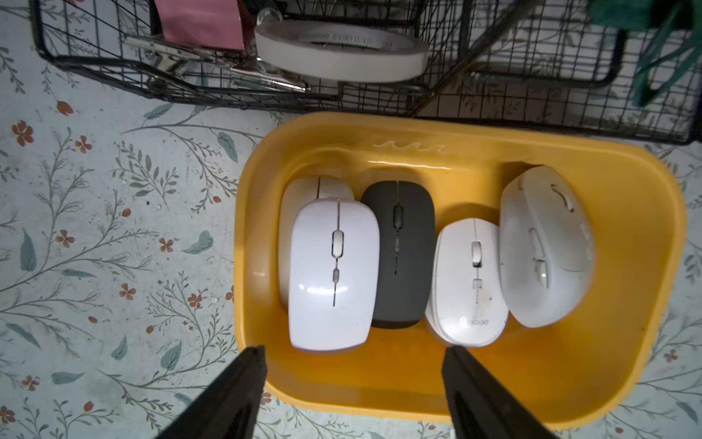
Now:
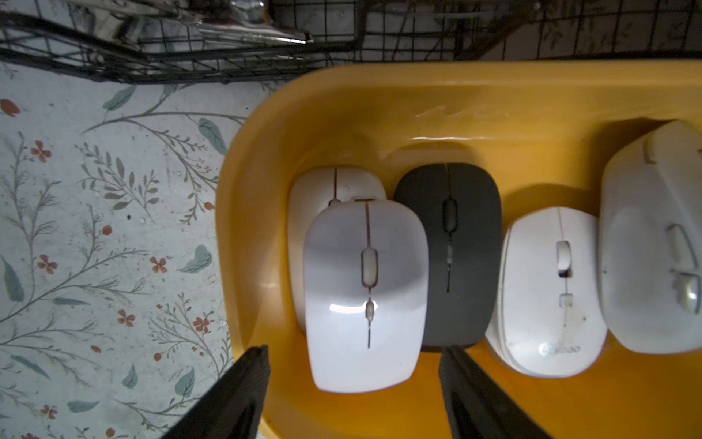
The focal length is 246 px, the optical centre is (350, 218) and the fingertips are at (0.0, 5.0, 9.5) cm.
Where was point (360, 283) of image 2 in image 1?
[330, 254]
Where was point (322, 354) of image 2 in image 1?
[299, 311]
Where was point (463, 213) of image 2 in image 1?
[407, 217]
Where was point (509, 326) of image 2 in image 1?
[439, 304]
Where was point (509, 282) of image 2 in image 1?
[440, 270]
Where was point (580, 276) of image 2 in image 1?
[487, 267]
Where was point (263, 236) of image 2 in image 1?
[262, 224]
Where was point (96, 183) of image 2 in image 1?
[125, 173]
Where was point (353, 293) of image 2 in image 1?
[324, 263]
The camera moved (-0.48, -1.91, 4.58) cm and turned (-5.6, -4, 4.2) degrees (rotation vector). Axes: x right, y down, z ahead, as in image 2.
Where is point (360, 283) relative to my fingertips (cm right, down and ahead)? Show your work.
Same point in image 1: (330, 254)
Lens distortion: small
With the camera's turn undone = (330, 254) rotated by (5.6, 4, -4.2) degrees = (349, 230)
Shift in y = 230 - 283 = -53 px
Pixels from centre = 230 - 218 = 12 px
Depth = (focal length * move down - pixels from centre * move ahead) / shift = (246 * (-1.91) - 12 * 4.58) / (-53) = (-469.86 - 54.96) / (-53) = -524.82 / (-53) = 9.9 cm
Right of the camera: about 0.4 cm
Down from the camera: about 2.4 cm
From the fingertips = (right, down, depth) - fingertips = (0.4, 2.4, 9.9) - (0.0, 5.0, 9.5) = (0.4, -2.6, 0.4) cm
Between the fingers? no
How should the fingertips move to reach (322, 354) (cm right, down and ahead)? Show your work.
Same point in image 1: (299, 311)
Lens distortion: small
With the camera's turn undone = (299, 311) rotated by (5.6, 4, -4.2) degrees = (324, 286)
Shift in y = 286 - 354 = -68 px
Pixels from centre = 286 - 218 = 68 px
Depth = (focal length * move down - pixels from centre * move ahead) / shift = (246 * (-1.91) - 68 * 4.58) / (-68) = (-469.86 - 311.44) / (-68) = -781.3 / (-68) = 11.5 cm
Right of the camera: about -1.3 cm
Down from the camera: about 6.0 cm
From the fingertips = (right, down, depth) - fingertips = (-1.3, 6.0, 11.5) - (0.0, 5.0, 9.5) = (-1.3, 1.0, 2.0) cm
Between the fingers? maybe
